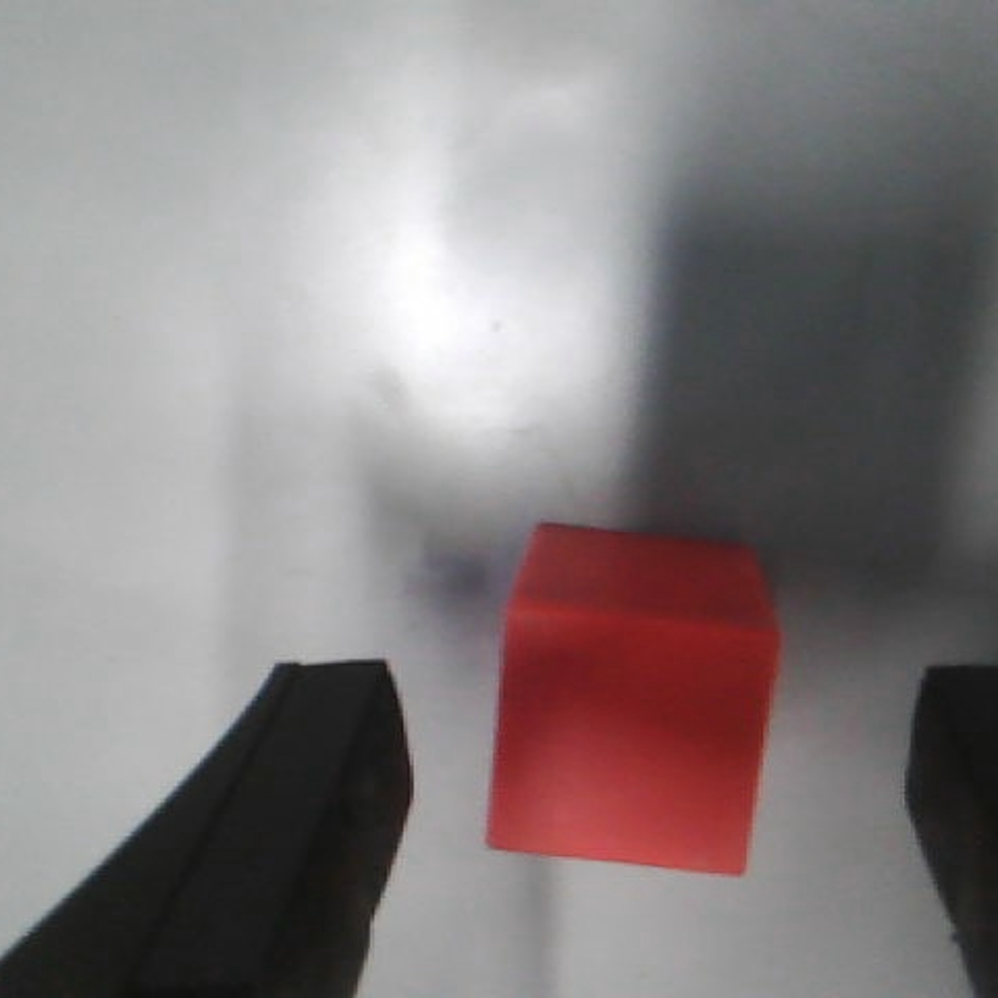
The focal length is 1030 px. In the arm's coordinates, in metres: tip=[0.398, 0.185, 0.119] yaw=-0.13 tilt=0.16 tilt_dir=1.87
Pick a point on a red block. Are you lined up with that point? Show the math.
Red block: at (643, 639)
Spot straight below the gripper: (647, 669)
Offset right in the image ~ -0.001 m
Offset up in the image ~ 0.005 m
Image right, in the arm's axes = (cos(yaw), sin(yaw)) = (cos(-0.13), sin(-0.13)) = (0.992, -0.130)
Image up, in the arm's axes = (-sin(yaw), cos(yaw)) = (0.130, 0.992)
Move = offset right * image right + offset up * image up = -0.001 * (0.992, -0.130) + 0.005 * (0.130, 0.992) = (0.000, 0.005) m
New position = tip + move = (0.398, 0.185) + (0.000, 0.005) = (0.398, 0.190) m
Distance to move = sqrt(0.000**2 + 0.005**2) = 0.005 m
Lined up (within 0.02 m)? 0.005 < 0.02, so yes
